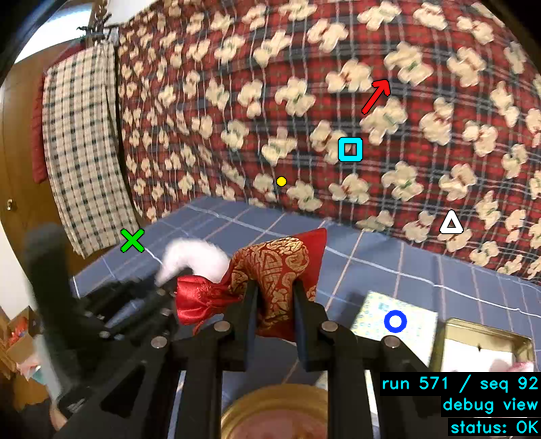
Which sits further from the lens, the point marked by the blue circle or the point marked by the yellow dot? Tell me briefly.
My answer is the point marked by the yellow dot.
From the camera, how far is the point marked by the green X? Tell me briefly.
Roughly 40.5 cm from the viewpoint.
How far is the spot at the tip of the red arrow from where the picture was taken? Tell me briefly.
It's 22.0 cm away.
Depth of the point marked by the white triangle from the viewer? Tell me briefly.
I'd estimate 28.3 cm.
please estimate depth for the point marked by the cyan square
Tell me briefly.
31.6 cm, roughly.
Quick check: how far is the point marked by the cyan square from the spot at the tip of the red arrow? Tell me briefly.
That's roughly 13.7 cm.
